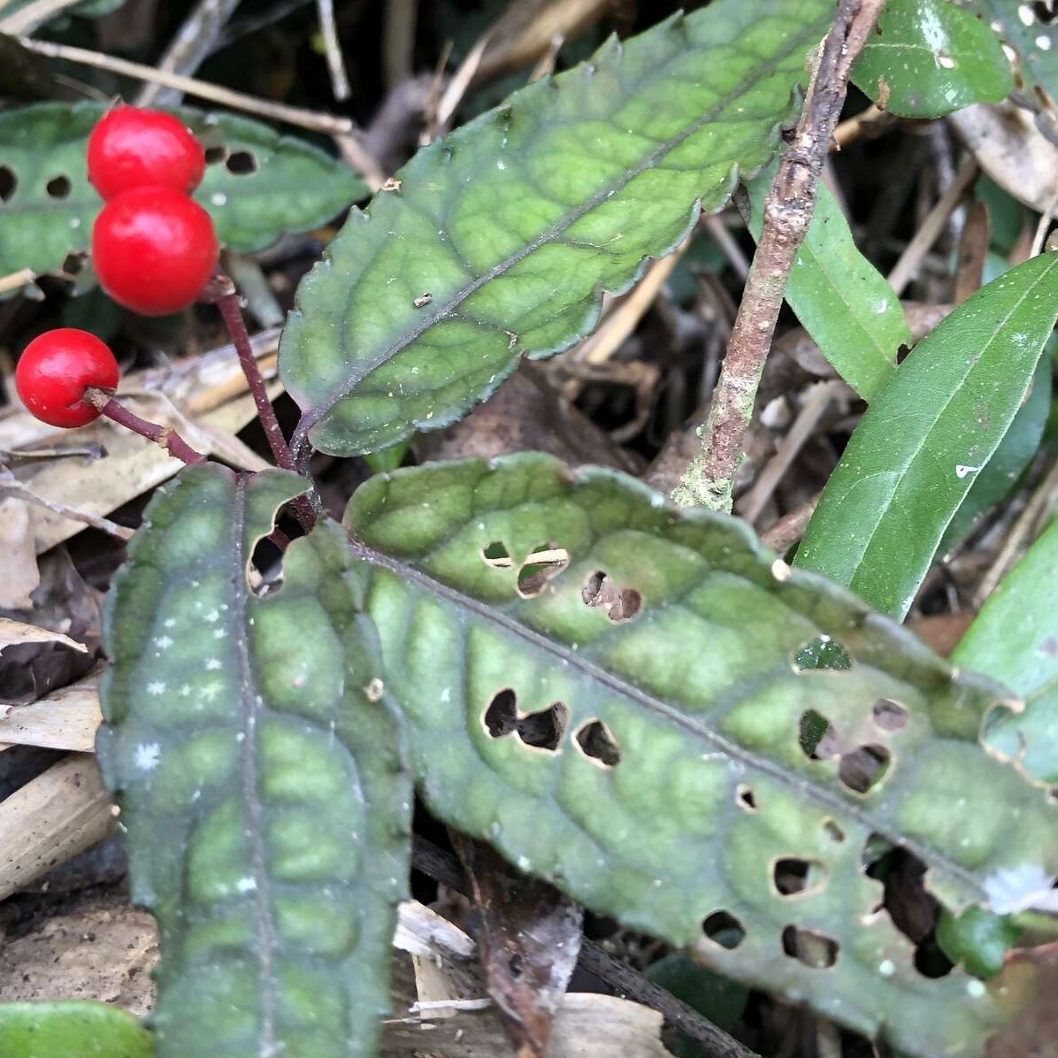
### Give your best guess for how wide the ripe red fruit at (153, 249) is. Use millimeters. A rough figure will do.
11 millimeters

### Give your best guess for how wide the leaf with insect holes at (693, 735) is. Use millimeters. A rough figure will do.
34 millimeters

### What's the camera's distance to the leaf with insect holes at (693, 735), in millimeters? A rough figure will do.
161 millimeters

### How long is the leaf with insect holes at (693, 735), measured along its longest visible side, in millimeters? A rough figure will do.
70 millimeters

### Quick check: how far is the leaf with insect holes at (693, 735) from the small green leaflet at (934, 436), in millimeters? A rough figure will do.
42 millimeters

